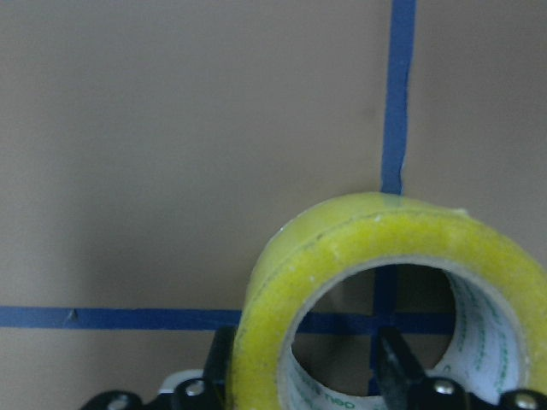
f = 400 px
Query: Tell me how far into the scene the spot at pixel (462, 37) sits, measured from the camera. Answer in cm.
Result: Around 16.2 centimeters.
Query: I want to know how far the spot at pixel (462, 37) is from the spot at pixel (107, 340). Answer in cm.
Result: ~20.2 centimeters
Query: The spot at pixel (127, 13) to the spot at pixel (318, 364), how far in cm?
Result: Approximately 17.2 centimeters.
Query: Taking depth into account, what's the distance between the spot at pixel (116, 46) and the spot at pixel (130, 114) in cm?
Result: Looks like 2.8 centimeters.
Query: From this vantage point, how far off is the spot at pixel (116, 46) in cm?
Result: Roughly 16.3 centimeters from the viewpoint.
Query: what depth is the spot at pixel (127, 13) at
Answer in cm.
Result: I'd estimate 16.2 centimeters.
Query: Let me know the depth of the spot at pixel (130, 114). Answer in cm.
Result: Maybe 16.7 centimeters.
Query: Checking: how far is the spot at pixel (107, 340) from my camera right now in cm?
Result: Approximately 18.1 centimeters.
